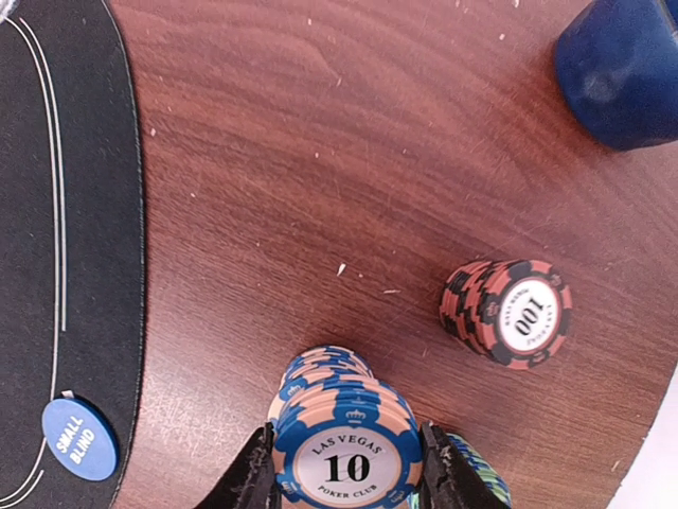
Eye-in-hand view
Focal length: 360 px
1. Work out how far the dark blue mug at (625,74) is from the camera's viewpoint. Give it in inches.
4.4 in
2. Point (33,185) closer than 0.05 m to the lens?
nope
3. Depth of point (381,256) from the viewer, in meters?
0.152 m
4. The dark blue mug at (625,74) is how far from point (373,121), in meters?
0.120 m
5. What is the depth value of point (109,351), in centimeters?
13.8 cm
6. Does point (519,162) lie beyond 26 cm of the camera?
nope
